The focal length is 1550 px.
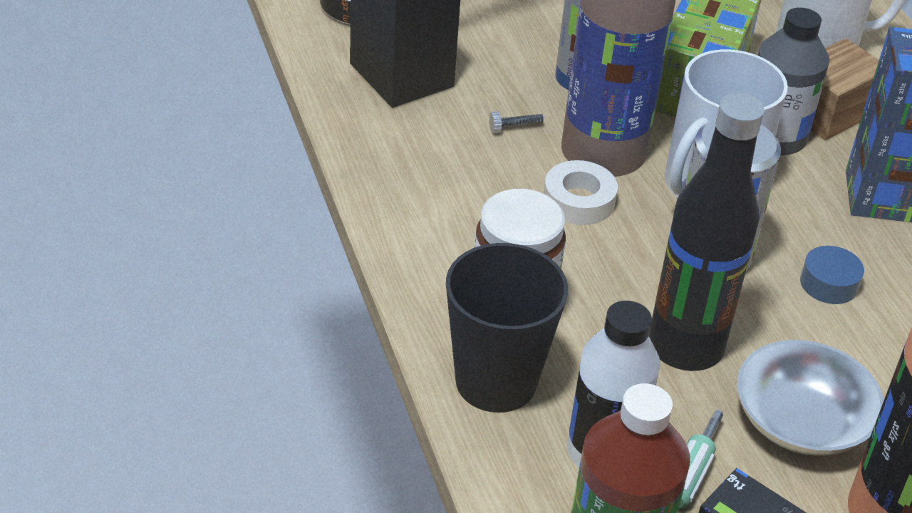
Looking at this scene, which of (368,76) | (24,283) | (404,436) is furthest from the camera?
(24,283)

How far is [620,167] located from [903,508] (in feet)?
1.383

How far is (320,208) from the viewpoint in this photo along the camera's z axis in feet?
8.513

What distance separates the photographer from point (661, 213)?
1.308 metres

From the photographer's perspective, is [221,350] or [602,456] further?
[221,350]

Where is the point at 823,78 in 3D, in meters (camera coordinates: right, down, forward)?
(0.316, -0.153, 1.332)

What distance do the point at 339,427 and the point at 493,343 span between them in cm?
121.2

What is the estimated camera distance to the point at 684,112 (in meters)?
1.275

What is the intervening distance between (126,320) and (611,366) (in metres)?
1.482

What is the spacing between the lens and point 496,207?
1150mm

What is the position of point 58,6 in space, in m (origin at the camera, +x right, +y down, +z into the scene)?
(-0.765, -0.482, 2.972)

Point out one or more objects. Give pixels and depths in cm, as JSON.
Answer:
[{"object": "bowl", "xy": [809, 397], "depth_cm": 115.9}]

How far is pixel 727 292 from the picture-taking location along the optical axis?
112.4 centimetres

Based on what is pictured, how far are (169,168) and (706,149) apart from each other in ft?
5.311

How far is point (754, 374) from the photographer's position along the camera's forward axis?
1.153 m

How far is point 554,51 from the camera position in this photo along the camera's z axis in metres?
1.468

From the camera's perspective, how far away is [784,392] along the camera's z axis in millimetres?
1161

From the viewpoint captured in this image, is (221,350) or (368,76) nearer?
(368,76)
